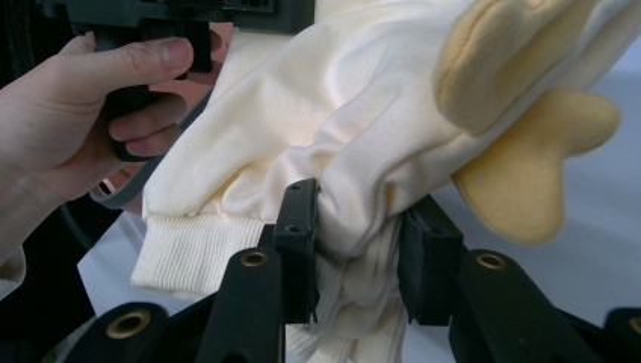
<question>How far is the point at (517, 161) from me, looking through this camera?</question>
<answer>The point at (517, 161) is at a depth of 78 millimeters.</answer>
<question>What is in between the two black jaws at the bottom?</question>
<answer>Bunched cream fabric.</answer>
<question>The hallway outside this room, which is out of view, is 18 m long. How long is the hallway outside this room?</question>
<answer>The hallway is 18 m long.</answer>
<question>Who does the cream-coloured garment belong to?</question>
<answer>Can't tell from the photo.</answer>
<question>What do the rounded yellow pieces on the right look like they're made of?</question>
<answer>They seem to be made of soft, fuzzy fabric.</answer>
